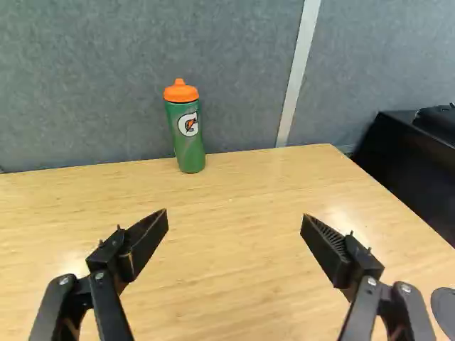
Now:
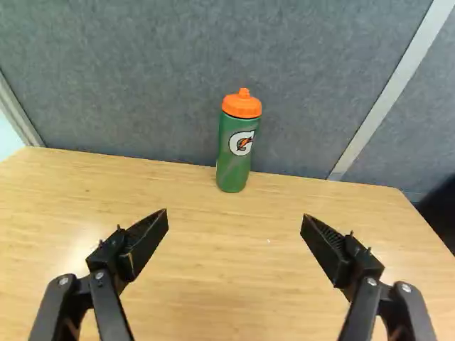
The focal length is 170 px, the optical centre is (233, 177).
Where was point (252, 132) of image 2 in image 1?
[194, 113]
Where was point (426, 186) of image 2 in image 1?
[353, 137]
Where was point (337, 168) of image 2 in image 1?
[279, 137]
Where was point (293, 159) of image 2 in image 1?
[243, 136]
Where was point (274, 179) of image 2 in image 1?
[230, 155]
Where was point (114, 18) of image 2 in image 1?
[52, 39]
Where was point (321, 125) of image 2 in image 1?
[255, 102]
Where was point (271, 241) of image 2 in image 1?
[233, 199]
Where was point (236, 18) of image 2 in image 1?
[160, 24]
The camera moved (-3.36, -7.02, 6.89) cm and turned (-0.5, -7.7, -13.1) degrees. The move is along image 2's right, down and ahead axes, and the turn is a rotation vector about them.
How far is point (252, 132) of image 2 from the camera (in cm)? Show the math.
Match in image 1: (194, 113)
Lens distortion: small
With the camera's turn undone = (194, 113) rotated by (0.5, 7.7, 13.1) degrees = (233, 108)
Disparity in y = 108 - 132 = -24 px
Pixels from centre = 108 - 177 = -69 px
Depth = (focal length · move down - pixels from centre · move ahead) / disparity = (170 · (-7.02) - (-69) · 6.89) / (-24) = (-1193.4 - (-475.41)) / (-24) = -717.99 / (-24) = 29.9 cm
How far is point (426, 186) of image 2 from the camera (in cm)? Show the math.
Match in image 1: (353, 137)
Lens distortion: too large to triangulate
Depth by eye ≈ 51.6 cm
